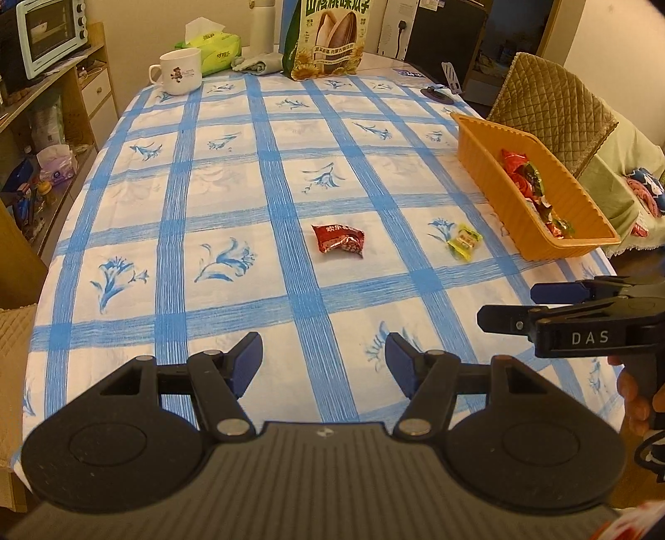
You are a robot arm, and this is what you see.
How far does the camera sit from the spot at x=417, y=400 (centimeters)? Approx. 7.0 cm
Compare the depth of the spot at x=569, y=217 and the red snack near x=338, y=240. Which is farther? The spot at x=569, y=217
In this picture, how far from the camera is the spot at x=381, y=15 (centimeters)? Approx. 102.5 cm
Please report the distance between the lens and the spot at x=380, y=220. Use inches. Approx. 13.2 in
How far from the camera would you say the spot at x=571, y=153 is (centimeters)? Approx. 68.7 cm
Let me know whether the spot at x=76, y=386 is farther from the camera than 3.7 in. Yes
